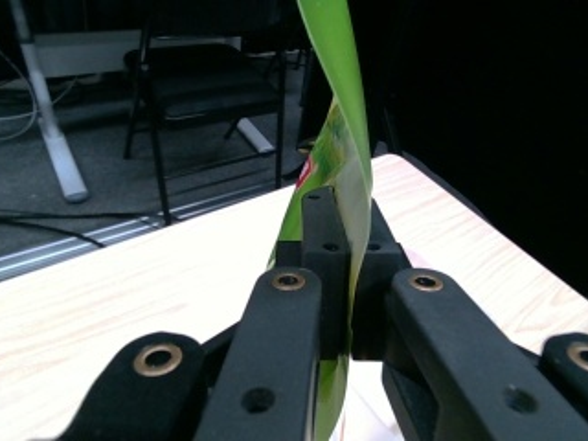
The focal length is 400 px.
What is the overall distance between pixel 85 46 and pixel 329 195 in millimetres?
1676

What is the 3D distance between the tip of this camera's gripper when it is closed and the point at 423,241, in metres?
0.485

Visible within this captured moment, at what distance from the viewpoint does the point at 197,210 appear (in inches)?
58.00

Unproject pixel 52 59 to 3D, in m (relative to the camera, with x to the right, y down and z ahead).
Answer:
(-0.865, -0.577, 1.449)

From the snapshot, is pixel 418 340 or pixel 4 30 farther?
pixel 4 30

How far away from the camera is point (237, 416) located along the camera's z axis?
4.8 cm

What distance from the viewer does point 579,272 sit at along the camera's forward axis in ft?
3.281

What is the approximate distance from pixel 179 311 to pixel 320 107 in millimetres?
1497

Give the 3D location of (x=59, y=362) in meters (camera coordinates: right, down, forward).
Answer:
(-0.214, 0.131, 0.370)

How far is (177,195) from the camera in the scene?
1512 mm

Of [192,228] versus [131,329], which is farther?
[192,228]

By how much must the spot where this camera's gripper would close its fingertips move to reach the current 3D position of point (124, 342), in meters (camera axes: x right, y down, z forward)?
(-0.179, 0.117, 0.282)

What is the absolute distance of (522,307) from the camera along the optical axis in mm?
502

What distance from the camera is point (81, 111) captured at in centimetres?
184.1

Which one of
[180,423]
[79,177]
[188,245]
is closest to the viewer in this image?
[180,423]

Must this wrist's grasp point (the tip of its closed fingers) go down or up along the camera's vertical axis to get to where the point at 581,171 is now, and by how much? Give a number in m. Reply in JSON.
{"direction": "up", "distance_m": 0.121}

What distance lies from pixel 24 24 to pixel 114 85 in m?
0.727

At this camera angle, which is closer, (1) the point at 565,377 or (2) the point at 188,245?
(1) the point at 565,377

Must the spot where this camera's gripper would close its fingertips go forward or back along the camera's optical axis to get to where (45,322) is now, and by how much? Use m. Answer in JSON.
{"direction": "forward", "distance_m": 0.285}

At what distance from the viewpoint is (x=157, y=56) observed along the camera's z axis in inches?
52.12

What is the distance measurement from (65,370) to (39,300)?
0.088 m

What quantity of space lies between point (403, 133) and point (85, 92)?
60.24 inches

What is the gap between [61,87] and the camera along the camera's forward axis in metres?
1.798

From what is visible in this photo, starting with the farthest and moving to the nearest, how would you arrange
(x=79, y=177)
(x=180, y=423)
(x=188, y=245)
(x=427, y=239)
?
(x=79, y=177) → (x=427, y=239) → (x=188, y=245) → (x=180, y=423)

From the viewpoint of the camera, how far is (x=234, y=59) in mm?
1402

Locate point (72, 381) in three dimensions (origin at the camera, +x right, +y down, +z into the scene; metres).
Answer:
(-0.198, 0.144, 0.361)

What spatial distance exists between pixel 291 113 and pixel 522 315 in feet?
5.835
